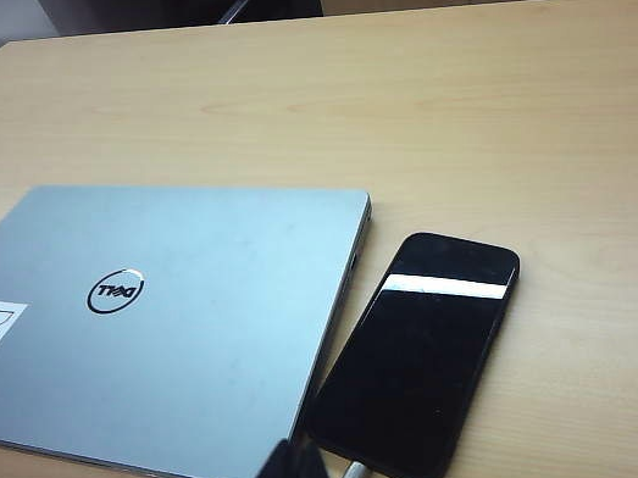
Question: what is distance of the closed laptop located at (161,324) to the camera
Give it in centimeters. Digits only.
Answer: 36.7

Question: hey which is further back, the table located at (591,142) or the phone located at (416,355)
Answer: table

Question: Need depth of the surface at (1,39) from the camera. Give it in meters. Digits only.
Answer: 2.089

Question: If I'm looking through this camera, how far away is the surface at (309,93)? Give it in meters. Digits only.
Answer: 0.592

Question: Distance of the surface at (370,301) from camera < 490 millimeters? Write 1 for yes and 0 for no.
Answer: 1

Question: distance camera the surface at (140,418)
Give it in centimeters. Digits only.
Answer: 31.9

